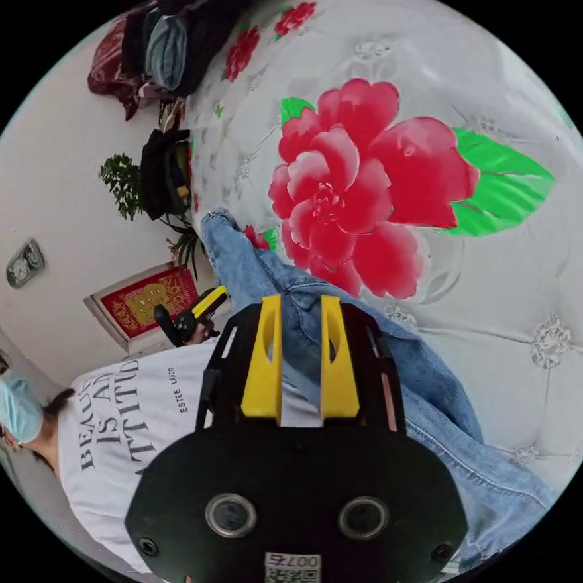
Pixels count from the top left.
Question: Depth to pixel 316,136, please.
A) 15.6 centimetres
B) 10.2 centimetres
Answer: A) 15.6 centimetres

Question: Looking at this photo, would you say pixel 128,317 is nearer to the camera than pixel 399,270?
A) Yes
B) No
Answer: B) No

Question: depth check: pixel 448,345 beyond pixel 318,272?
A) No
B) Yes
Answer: A) No

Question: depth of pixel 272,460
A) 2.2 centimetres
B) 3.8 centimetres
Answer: B) 3.8 centimetres

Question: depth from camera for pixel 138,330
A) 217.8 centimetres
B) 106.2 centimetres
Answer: A) 217.8 centimetres

